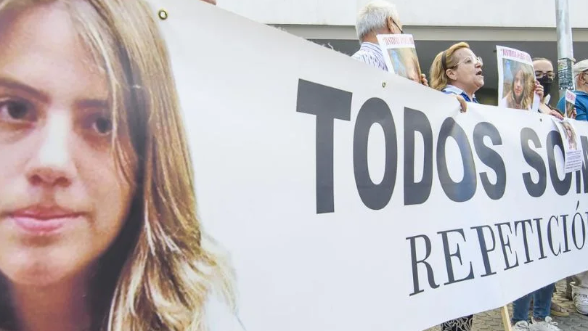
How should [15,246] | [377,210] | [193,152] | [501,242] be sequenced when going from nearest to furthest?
1. [15,246]
2. [193,152]
3. [377,210]
4. [501,242]

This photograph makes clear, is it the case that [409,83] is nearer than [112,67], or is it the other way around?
[112,67]

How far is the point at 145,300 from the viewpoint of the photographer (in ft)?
3.16

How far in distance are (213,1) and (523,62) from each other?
5.59 ft

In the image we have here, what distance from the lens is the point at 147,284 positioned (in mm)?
967

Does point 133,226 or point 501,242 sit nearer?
point 133,226

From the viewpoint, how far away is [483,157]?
6.53 feet

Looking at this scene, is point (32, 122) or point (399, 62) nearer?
point (32, 122)

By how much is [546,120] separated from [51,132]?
8.11 ft

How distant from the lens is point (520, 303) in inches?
110

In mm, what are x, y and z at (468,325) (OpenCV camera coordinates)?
(935, 853, 2367)

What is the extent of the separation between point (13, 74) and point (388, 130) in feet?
3.77

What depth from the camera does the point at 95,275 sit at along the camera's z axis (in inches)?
35.7

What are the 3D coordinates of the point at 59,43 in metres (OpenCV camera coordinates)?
(-0.44, -0.23, 0.87)

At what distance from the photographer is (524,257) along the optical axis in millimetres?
2086

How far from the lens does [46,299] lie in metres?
0.85

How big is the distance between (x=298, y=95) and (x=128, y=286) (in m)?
0.69

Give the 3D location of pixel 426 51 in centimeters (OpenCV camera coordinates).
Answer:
(252, -216, 839)

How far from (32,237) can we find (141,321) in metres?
0.28

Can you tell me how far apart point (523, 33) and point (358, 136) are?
7.26m

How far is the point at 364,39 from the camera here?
2.36 m

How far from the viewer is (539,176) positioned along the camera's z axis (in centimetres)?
229

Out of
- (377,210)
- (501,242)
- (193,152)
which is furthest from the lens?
(501,242)
